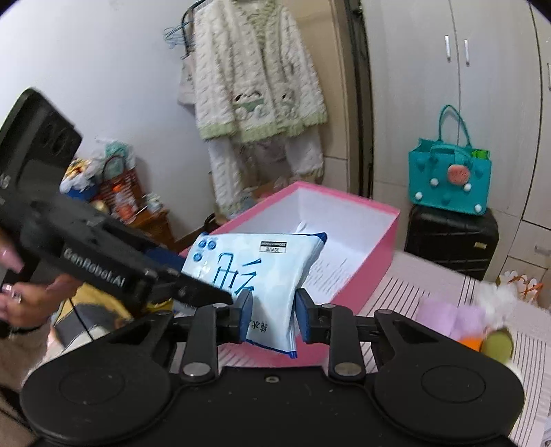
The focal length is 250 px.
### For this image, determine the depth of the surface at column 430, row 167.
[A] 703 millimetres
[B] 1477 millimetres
[A]

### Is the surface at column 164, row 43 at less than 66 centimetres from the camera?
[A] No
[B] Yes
[A]

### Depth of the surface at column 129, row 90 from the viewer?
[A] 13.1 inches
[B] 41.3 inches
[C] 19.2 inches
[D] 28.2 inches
[B]

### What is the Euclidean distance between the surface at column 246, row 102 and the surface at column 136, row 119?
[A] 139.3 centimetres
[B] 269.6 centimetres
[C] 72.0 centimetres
[C]

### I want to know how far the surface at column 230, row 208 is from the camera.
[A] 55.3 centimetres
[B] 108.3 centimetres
[B]

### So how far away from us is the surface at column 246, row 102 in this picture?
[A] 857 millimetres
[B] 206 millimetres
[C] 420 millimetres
[A]

